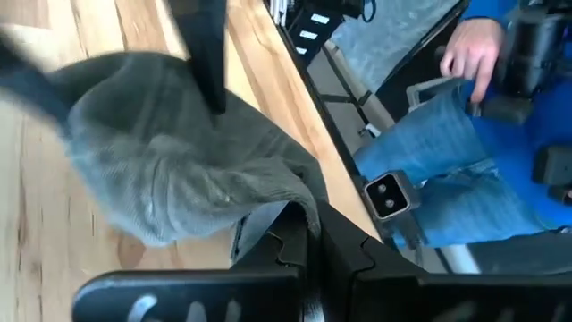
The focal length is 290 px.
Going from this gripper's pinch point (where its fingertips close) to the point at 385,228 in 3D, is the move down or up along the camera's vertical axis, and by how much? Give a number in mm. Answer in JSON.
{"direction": "down", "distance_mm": 57}

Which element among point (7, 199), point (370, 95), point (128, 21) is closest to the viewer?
point (7, 199)

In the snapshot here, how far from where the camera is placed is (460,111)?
0.656 m

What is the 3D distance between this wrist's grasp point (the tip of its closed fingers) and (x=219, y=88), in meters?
0.081

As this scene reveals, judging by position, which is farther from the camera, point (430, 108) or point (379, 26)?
point (379, 26)

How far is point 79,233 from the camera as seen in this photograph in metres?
0.188

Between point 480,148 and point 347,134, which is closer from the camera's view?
point 480,148

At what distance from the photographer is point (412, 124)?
754mm

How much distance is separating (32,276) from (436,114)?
30.02 inches

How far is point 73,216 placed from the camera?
19.1 centimetres

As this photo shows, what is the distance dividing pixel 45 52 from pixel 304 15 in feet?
1.557

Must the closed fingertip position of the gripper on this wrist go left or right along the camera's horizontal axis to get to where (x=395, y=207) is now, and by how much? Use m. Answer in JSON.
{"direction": "right", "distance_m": 0.109}

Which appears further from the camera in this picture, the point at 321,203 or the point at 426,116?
the point at 426,116

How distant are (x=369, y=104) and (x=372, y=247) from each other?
2454 mm

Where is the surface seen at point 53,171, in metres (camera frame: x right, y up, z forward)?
(-0.163, -0.005, 0.198)

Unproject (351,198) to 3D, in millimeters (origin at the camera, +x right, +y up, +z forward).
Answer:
(76, -41, 348)

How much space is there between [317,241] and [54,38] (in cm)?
29.6

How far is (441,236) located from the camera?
759 millimetres

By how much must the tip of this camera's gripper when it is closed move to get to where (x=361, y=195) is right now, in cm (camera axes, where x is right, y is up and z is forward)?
(8.0, -2.0, 24.6)

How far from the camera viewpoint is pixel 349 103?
2.257 m

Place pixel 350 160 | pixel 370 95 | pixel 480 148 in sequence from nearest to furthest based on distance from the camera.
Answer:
pixel 350 160 → pixel 480 148 → pixel 370 95

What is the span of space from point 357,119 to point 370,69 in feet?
1.877

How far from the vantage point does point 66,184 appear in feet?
0.650

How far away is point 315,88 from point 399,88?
2.125 meters

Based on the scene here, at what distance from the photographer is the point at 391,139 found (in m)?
0.803

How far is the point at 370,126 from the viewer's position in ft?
7.041

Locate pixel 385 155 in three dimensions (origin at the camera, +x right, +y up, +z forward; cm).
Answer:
(27.6, 2.4, 81.8)
